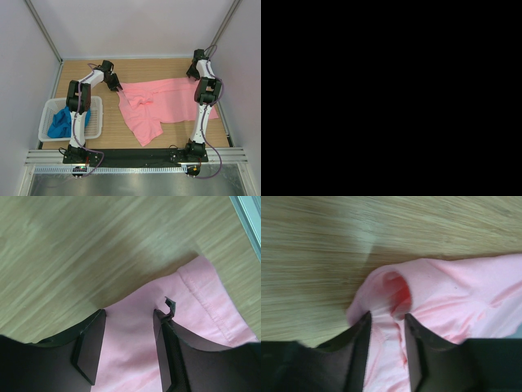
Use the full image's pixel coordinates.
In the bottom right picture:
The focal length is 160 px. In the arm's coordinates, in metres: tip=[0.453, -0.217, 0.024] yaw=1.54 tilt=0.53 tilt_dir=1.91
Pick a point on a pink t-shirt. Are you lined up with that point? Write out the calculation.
Pink t-shirt: at (456, 290)
Where the gripper would land: (385, 311)
Error right in the image ≈ 0.085 m
Error up in the image ≈ 0.000 m
Image right, in the arm's axes = (cos(yaw), sin(yaw)) = (cos(1.54), sin(1.54)) = (0.031, 1.000)
Image up, in the arm's axes = (-sin(yaw), cos(yaw)) = (-1.000, 0.031)
Move = error right * image right + error up * image up = 0.085 * (0.031, 1.000) + 0.000 * (-1.000, 0.031) = (0.003, 0.085) m
Target = tip + move = (0.453, -0.217) + (0.003, 0.085) = (0.456, -0.132) m
Length of the move = sqrt(0.003^2 + 0.085^2) = 0.085 m
Lined up (within 0.02 m)? 0.085 >= 0.02, so no
